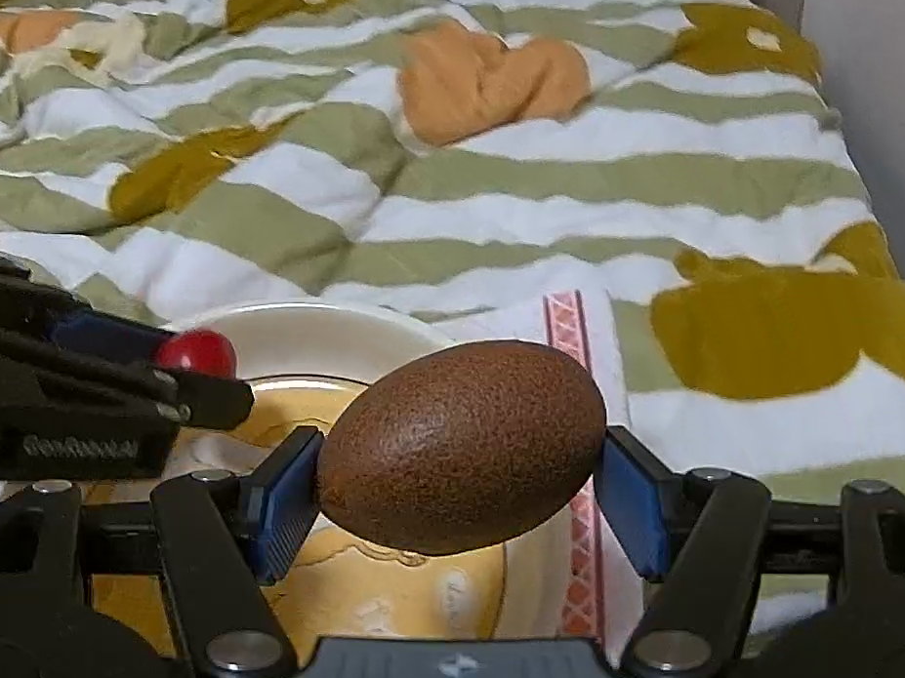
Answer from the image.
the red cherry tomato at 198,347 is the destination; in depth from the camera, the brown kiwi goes farther
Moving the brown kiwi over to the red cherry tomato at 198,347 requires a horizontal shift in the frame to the left.
